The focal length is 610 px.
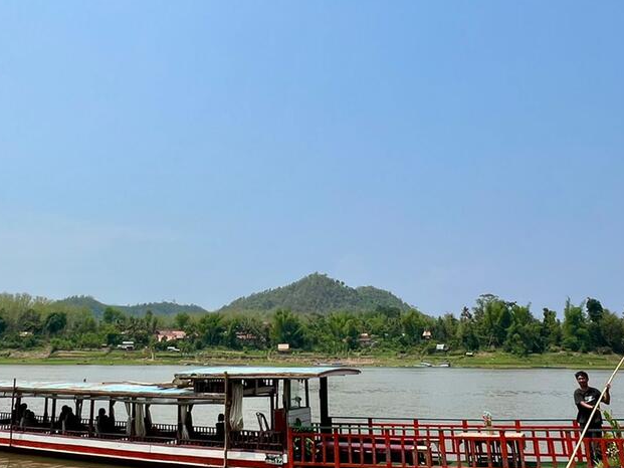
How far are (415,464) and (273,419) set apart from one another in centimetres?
386

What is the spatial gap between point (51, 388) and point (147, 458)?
12.9 feet

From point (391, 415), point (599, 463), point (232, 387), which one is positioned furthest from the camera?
point (391, 415)

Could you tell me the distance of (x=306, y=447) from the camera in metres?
15.4

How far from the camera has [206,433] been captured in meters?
17.8

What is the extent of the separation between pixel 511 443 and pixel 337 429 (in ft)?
19.0

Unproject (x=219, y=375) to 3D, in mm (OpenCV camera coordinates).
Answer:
(-2490, 3778, 16266)

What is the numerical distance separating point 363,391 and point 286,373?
117ft

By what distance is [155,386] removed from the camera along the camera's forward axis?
17700mm

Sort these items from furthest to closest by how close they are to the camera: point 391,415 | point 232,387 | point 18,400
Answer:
point 391,415
point 18,400
point 232,387

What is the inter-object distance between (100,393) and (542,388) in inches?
1713

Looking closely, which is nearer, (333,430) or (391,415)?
(333,430)

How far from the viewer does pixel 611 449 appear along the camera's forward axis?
13.2 m

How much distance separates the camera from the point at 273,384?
1636 cm

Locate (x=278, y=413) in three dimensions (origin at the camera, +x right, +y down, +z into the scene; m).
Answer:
(-0.89, 4.63, 15.88)

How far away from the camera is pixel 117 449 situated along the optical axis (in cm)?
1691

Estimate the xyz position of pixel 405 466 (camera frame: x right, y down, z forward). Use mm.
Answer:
(2084, 5312, 14346)

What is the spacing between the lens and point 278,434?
15.8 metres

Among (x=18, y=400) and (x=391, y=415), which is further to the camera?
(x=391, y=415)

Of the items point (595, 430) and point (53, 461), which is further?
point (53, 461)

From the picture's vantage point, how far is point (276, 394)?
1641cm

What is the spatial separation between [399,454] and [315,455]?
2.01m

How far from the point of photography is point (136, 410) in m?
17.5
